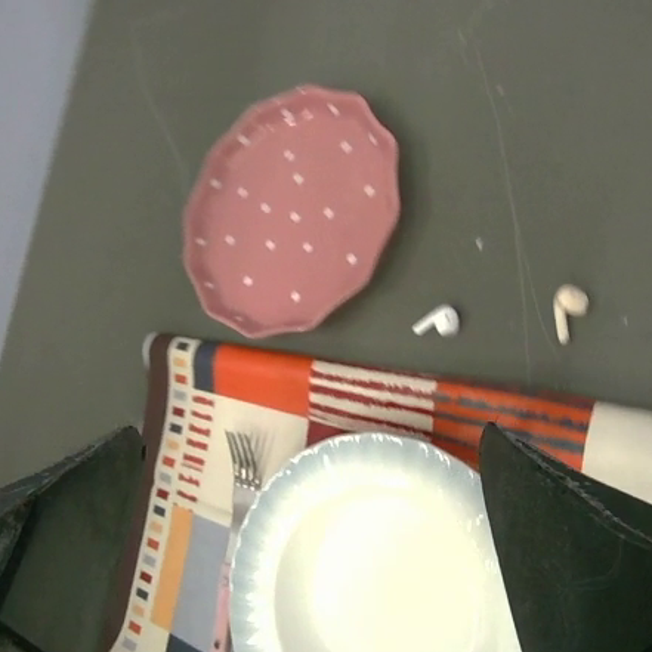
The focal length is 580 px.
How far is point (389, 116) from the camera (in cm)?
43.0
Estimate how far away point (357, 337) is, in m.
0.41
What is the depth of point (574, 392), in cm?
33.4
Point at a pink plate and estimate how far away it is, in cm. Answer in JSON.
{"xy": [293, 207], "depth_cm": 45.0}
